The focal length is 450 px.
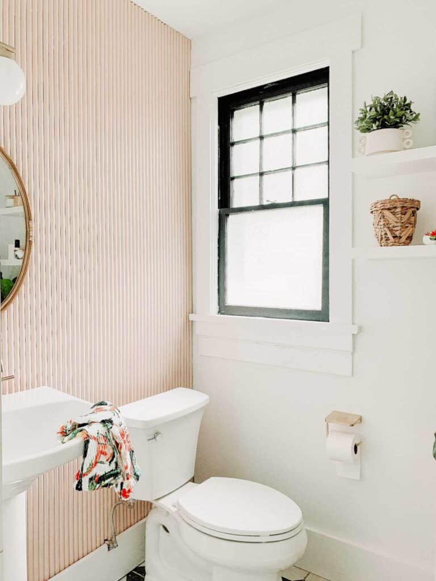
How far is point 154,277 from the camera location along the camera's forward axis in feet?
7.14

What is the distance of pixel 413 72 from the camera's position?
1.73 metres

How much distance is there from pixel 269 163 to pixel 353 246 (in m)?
0.63

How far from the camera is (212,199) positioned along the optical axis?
91.3 inches

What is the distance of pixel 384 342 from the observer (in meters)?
1.82

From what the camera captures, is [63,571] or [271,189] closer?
[63,571]

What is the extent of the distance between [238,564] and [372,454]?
2.30 ft

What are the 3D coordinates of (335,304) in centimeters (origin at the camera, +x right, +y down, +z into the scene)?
(50, 6, 192)

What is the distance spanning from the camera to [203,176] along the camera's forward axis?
7.63 ft

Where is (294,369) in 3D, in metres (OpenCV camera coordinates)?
(0.35, 0.36, 2.04)

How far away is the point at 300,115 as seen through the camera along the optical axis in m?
2.10

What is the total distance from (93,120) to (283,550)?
1789 mm

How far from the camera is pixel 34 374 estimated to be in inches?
65.4

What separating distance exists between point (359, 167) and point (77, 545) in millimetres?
1841

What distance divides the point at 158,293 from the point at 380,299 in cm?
102

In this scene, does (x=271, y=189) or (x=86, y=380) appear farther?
(x=271, y=189)

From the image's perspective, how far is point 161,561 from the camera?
1.91 meters

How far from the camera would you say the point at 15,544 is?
129 centimetres

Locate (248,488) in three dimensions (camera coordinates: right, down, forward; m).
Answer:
(0.13, 0.81, 1.83)

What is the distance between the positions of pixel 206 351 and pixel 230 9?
5.40 ft
